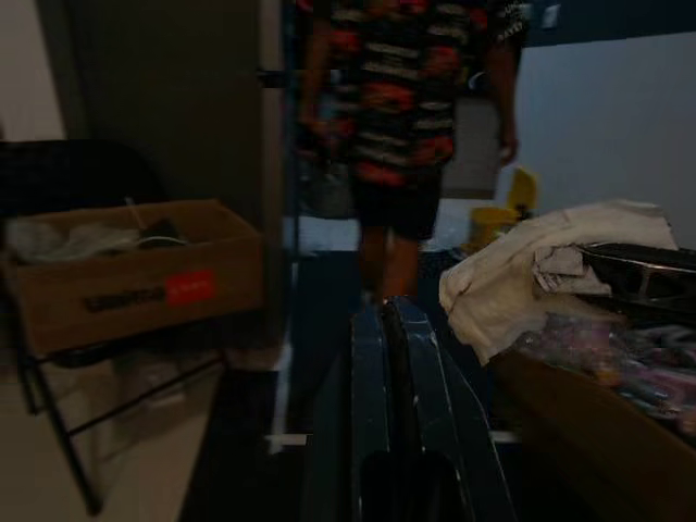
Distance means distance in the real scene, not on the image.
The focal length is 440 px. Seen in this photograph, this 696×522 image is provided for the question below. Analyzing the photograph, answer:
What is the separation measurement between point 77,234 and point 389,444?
0.93 m

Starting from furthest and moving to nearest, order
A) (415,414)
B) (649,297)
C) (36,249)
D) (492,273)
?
(36,249), (492,273), (649,297), (415,414)

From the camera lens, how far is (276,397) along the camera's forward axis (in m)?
1.22

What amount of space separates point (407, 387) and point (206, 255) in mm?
841

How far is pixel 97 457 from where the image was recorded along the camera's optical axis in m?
1.01

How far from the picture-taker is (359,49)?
92.0 cm

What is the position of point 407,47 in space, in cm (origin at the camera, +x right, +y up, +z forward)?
(11.1, 43.0, 89.6)

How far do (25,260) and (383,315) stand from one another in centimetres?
90.4

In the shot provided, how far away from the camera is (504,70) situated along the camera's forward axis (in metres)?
0.98

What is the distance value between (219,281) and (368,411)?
86.9 centimetres

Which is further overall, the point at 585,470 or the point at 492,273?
the point at 585,470

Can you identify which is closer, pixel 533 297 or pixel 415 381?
pixel 415 381

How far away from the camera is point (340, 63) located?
965 millimetres

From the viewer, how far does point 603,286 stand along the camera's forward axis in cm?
17.5

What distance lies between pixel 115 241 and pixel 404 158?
600 millimetres

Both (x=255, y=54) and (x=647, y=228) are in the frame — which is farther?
(x=255, y=54)

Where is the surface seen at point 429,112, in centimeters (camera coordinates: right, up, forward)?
(16.2, 31.3, 94.1)

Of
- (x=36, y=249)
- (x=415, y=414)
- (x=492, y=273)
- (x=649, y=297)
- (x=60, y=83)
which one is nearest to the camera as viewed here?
(x=415, y=414)

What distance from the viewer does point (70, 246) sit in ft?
2.68

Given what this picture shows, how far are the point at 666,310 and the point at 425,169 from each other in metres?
0.83

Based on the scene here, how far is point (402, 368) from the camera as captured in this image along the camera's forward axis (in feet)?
0.26

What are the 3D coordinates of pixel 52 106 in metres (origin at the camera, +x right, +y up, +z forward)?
(-0.681, 0.350, 1.002)

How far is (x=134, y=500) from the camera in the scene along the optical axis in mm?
922
